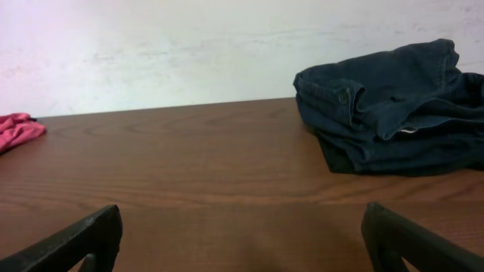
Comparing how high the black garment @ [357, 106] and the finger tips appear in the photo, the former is higher.
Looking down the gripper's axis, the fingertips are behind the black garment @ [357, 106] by 23.1 centimeters.
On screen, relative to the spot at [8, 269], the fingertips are higher.
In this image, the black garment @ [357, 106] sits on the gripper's right.
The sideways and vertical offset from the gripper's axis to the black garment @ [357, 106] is 15.0 centimeters to the right and 2.6 centimeters down.
